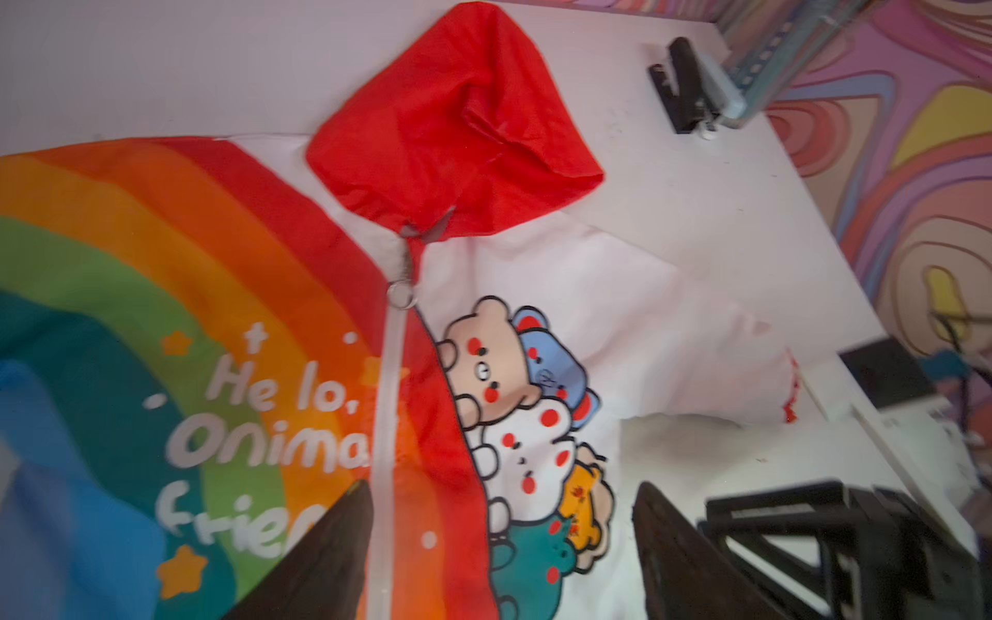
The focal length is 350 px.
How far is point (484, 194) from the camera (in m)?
0.30
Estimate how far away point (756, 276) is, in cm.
41.2
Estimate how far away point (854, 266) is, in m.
0.51
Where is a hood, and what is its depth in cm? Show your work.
Pixel: (452, 151)
Endpoints: (388, 67), (523, 222)
Apparent span = sqrt((523 - 388)**2 + (222 - 67)**2) = 206 px
Actual span ~ 17.2 cm
Distance from the camera = focal length * actual span / apparent span = 350 * 17.2 / 206 = 29.2 cm
